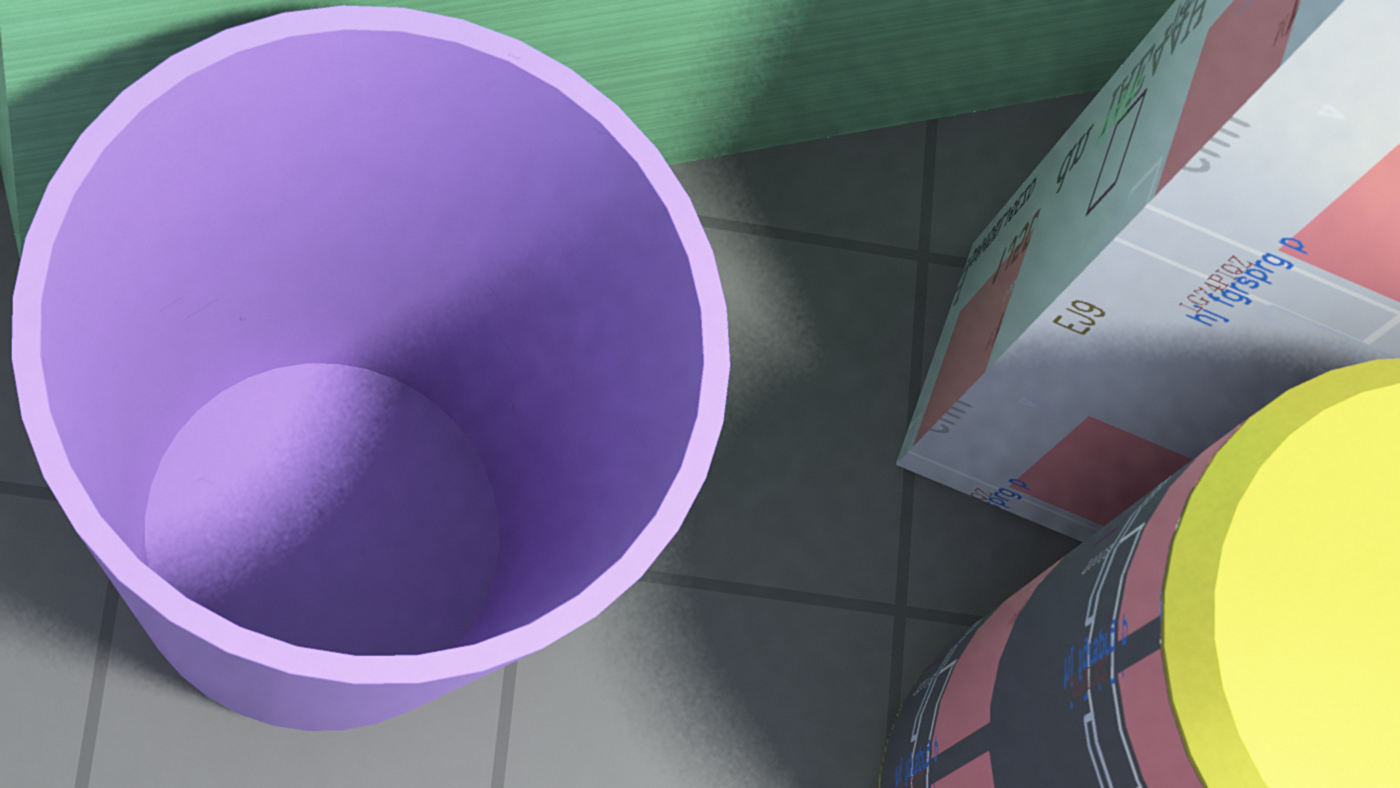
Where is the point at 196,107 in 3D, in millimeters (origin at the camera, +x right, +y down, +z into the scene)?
(-58, -33, 315)

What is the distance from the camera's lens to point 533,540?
0.37 metres

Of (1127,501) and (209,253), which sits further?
(1127,501)

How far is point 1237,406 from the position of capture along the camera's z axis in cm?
34.9

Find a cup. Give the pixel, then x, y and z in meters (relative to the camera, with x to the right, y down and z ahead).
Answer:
(367,357), at (-0.048, -0.005, 0.390)

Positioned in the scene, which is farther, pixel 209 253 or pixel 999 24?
pixel 999 24

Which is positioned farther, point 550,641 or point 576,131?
point 576,131

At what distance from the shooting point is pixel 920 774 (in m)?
0.37

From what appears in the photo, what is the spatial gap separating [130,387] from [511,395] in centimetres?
5.2

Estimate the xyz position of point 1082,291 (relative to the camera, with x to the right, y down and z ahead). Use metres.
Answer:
(0.047, -0.013, 0.335)

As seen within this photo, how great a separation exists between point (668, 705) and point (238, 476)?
70mm

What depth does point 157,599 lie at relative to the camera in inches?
11.38

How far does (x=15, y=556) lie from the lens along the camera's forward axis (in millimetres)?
379

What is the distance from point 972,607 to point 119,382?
133 mm

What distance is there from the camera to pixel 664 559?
39.8 cm

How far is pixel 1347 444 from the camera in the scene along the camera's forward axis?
28.9cm

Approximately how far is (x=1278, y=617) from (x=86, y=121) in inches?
6.38

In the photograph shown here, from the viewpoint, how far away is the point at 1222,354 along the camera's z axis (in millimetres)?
337
